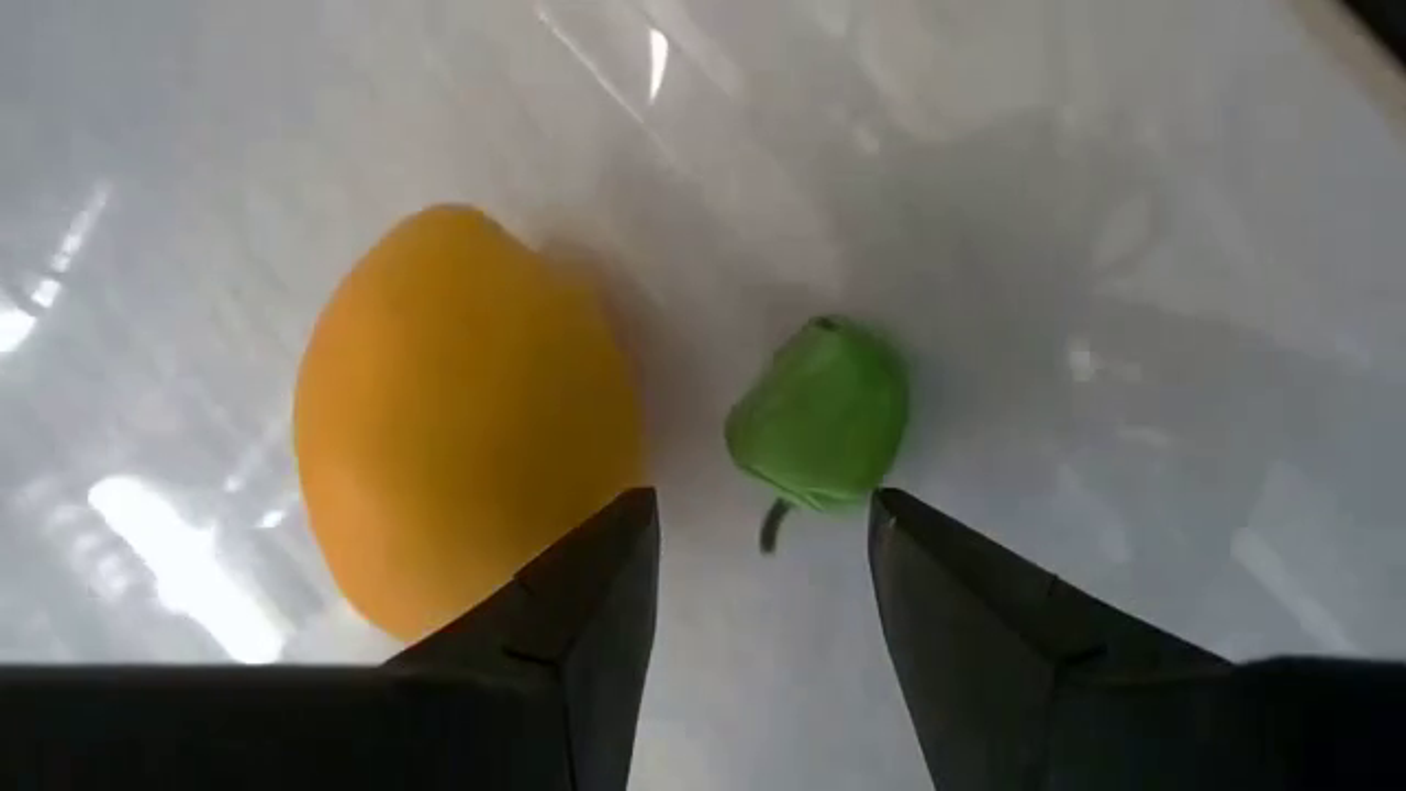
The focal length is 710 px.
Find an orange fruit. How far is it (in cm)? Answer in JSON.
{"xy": [462, 418], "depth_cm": 11.0}
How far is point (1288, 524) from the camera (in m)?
0.124
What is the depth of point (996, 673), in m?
0.069
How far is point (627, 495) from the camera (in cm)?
10.1
